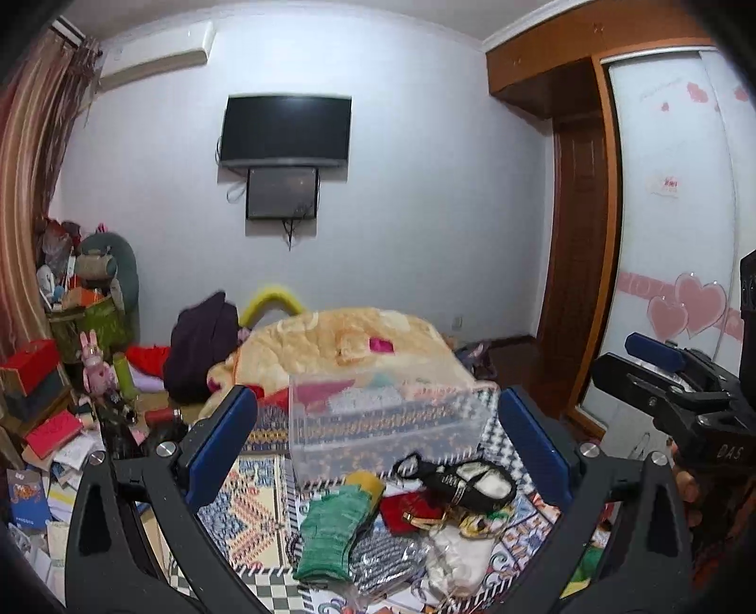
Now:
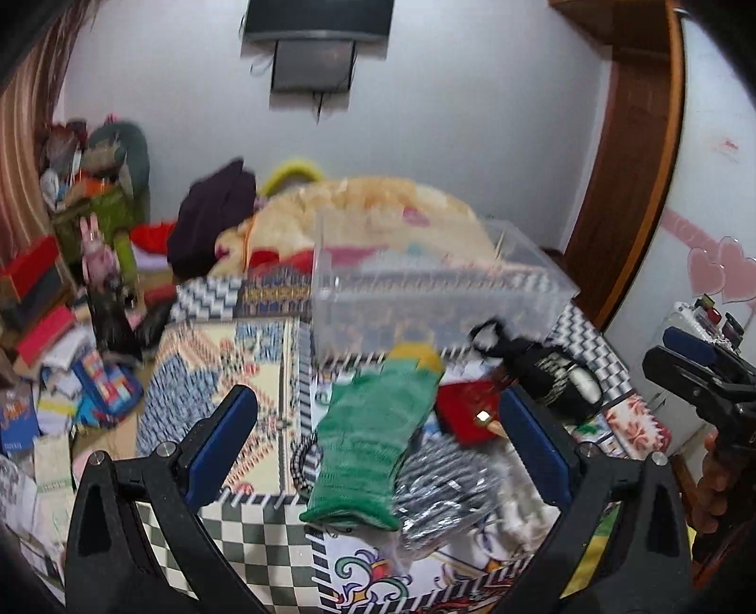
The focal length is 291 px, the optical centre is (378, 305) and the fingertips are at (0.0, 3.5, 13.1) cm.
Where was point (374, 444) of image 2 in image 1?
[333, 534]
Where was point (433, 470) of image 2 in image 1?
[374, 549]
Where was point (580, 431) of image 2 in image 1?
[489, 519]
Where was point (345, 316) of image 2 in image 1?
[315, 456]
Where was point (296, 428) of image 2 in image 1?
[287, 528]
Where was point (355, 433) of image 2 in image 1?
[322, 529]
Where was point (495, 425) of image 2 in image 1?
[415, 521]
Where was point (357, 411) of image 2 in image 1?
[323, 516]
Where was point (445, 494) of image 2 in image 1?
[382, 562]
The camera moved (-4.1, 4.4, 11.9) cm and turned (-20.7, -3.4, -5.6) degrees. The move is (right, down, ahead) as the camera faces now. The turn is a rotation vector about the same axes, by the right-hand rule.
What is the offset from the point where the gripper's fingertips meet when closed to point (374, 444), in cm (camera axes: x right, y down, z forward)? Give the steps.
In image 1: (333, 534)
Lens distortion: too large to triangulate
Depth ~ 14.4 cm
Right of the camera ~ -0.2 cm
Down from the camera ~ 7.5 cm
Offset = (right, down, depth) - fingertips = (-0.2, 7.5, 14.4) - (0.0, 3.5, 13.1) = (-0.2, 4.0, 1.3) cm
Is that point where the fingertips would close? no
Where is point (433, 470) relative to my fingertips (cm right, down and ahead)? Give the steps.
In image 1: (374, 549)
Lens distortion: too large to triangulate
Depth ~ 15.4 cm
Right of the camera ~ 3.3 cm
Down from the camera ~ 10.1 cm
Offset = (right, down, depth) - fingertips = (3.3, 10.1, 15.4) - (0.0, 3.5, 13.1) = (3.3, 6.6, 2.3) cm
Is that point where the fingertips would close? no
